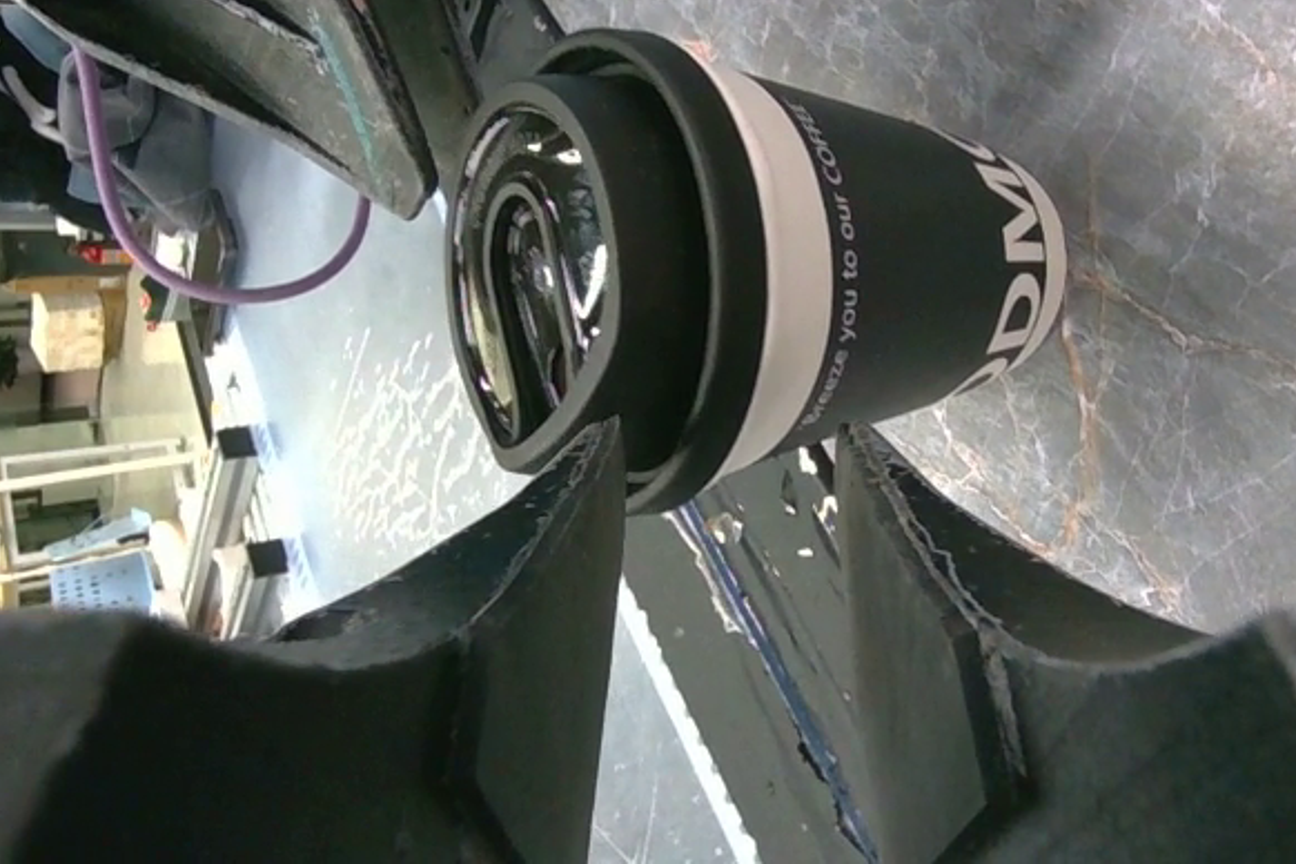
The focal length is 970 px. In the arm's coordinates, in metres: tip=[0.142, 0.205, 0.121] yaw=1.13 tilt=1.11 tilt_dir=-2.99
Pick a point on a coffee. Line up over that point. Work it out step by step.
Coffee: at (891, 319)
Going straight down, the gripper lands at: (739, 439)
Offset right in the picture ≈ 0.000 m
Offset up in the picture ≈ 0.018 m
Picture right, in the arm's axes = (cos(yaw), sin(yaw)) = (cos(1.13), sin(1.13)) = (0.427, 0.904)
Picture up, in the arm's axes = (-sin(yaw), cos(yaw)) = (-0.904, 0.427)
Move = offset right * picture right + offset up * picture up = 0.000 * (0.427, 0.904) + 0.018 * (-0.904, 0.427) = (-0.016, 0.008) m
Target = tip + move = (0.142, 0.205) + (-0.016, 0.008) = (0.126, 0.213) m
Distance to move = sqrt((-0.016)^2 + 0.008^2) = 0.018 m
Lined up already (within 0.02 m)? 0.018 < 0.02, so yes
